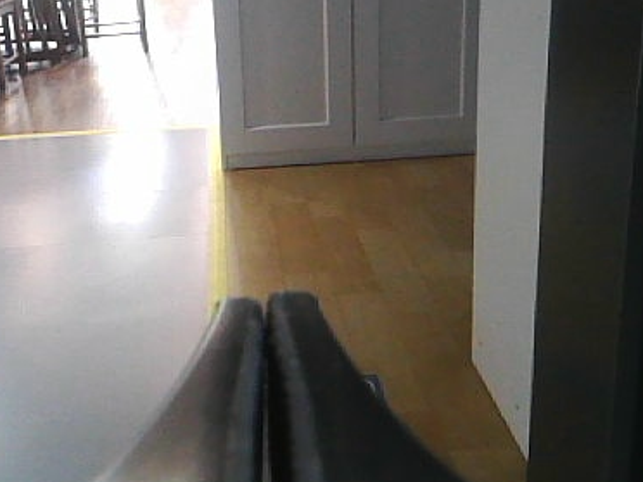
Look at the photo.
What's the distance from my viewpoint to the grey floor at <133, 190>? The distance between the camera and the grey floor at <133, 190> comes out to 2.96m.
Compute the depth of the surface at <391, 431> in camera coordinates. Along the camera's viewing axis, the surface at <391, 431> is 0.09m out.
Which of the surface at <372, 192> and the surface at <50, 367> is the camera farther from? Comparing how far the surface at <372, 192> and the surface at <50, 367> are from the camera, the farther is the surface at <372, 192>.
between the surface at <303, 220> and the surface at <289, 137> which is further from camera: Depth comparison of the surface at <303, 220> and the surface at <289, 137>: the farther is the surface at <289, 137>.
